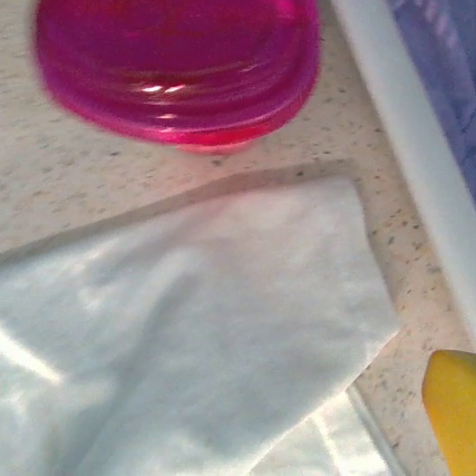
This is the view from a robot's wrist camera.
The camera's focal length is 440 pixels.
To be level with the cloth at (193,339), the gripper must still advance 11 cm.
